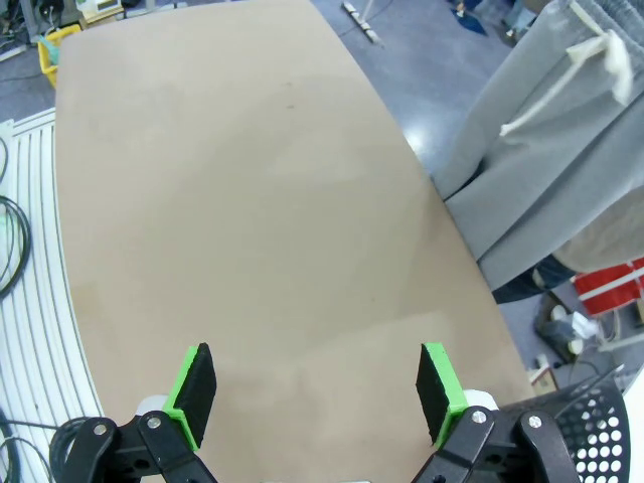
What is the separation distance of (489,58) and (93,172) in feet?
9.74

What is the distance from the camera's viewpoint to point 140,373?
1.281ft

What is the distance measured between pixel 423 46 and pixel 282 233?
2356 millimetres

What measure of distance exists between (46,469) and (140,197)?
1.569 ft

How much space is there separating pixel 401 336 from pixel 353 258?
0.13 meters

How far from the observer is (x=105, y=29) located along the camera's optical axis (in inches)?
22.35

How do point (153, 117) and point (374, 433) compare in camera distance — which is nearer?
point (374, 433)

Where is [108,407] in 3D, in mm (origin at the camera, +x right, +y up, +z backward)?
(-257, -184, -363)

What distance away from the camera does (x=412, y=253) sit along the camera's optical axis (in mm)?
549

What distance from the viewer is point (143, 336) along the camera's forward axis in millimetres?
407

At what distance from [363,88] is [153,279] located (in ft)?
1.68

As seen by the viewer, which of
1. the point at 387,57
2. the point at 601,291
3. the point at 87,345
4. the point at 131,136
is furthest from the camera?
the point at 387,57

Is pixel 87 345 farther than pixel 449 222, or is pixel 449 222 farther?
pixel 449 222

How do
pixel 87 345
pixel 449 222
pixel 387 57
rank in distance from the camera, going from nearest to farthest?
pixel 87 345 < pixel 449 222 < pixel 387 57

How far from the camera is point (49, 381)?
1.502ft

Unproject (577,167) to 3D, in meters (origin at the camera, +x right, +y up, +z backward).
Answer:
(0.324, 0.110, -0.377)

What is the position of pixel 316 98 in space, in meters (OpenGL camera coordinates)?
(-0.009, 0.279, -0.616)

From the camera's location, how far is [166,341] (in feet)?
1.36

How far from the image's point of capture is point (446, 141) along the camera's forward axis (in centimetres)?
188.0

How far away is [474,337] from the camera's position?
52.5 cm

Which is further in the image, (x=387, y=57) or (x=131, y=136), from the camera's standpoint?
(x=387, y=57)

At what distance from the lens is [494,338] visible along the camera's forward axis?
534mm

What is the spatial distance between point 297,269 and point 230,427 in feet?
0.73
